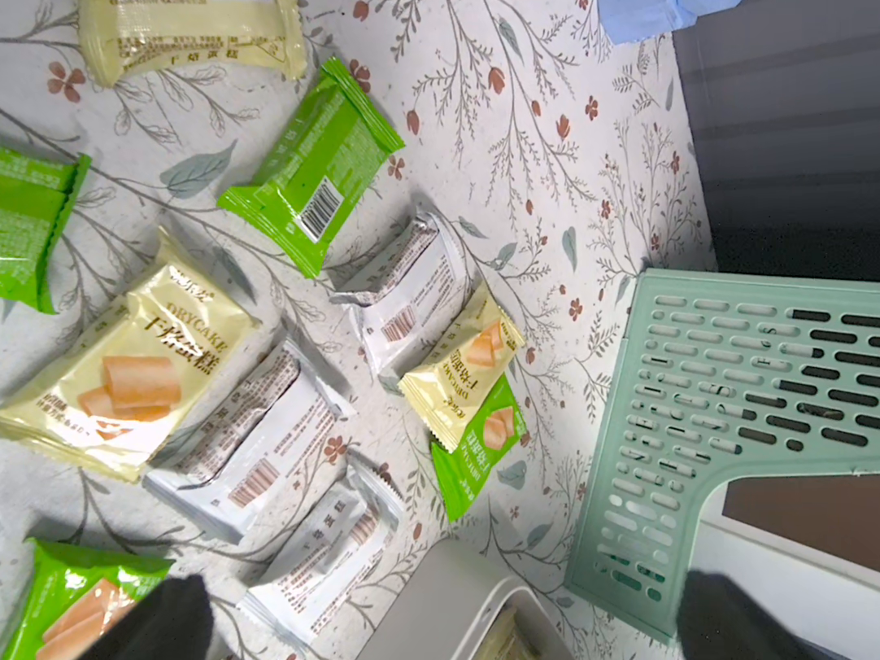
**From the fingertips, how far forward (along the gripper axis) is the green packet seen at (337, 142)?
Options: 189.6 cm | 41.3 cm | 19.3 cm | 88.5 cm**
19.3 cm

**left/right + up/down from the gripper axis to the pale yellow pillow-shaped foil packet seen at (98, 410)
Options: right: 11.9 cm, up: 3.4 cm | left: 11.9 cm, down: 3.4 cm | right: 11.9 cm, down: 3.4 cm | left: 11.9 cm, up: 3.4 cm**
left: 11.9 cm, down: 3.4 cm

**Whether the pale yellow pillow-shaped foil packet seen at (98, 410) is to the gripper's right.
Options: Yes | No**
No

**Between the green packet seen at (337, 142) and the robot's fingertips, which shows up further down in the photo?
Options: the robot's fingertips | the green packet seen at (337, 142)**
the robot's fingertips

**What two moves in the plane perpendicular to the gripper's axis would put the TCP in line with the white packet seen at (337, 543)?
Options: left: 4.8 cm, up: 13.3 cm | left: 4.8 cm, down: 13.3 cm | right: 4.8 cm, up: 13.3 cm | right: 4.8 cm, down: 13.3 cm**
left: 4.8 cm, down: 13.3 cm

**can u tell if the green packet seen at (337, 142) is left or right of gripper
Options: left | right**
left

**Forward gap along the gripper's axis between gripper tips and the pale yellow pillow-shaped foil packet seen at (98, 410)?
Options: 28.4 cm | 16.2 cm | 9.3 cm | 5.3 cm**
9.3 cm

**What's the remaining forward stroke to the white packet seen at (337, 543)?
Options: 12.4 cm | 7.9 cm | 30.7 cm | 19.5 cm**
12.4 cm

